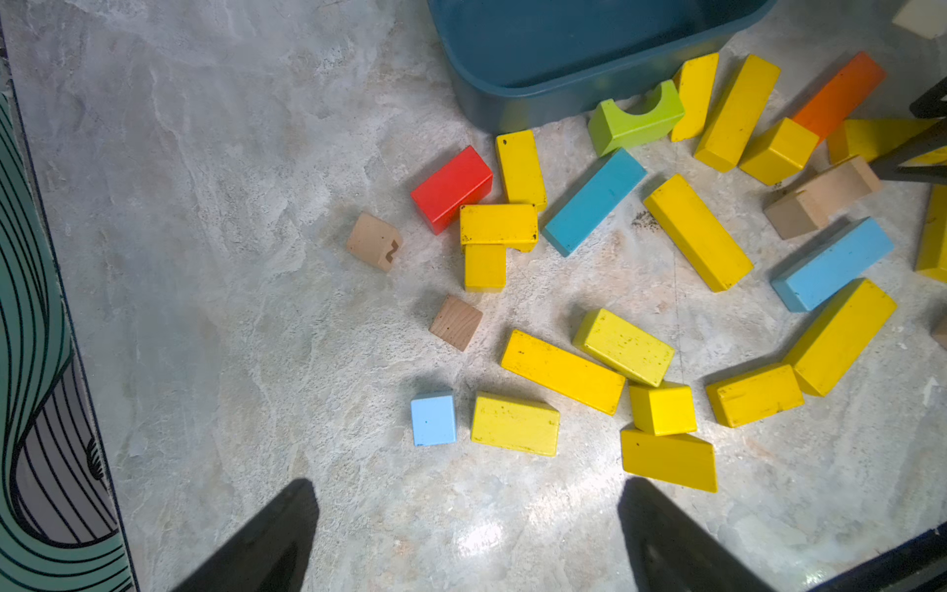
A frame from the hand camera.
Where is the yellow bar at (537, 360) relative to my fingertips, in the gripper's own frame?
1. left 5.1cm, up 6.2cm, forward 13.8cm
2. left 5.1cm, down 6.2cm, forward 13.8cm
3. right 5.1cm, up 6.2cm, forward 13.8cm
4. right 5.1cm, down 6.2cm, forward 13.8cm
4

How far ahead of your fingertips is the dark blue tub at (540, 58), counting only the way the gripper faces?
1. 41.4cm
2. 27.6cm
2

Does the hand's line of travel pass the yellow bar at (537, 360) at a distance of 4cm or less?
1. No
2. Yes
1

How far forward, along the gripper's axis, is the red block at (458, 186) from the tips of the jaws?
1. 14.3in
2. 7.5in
2

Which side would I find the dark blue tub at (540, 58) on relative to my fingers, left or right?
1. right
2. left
1

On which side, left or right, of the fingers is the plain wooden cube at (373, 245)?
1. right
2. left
2

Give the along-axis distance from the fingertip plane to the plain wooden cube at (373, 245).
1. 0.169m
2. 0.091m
1

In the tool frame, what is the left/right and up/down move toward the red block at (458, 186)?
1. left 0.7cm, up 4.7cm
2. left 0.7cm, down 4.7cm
1

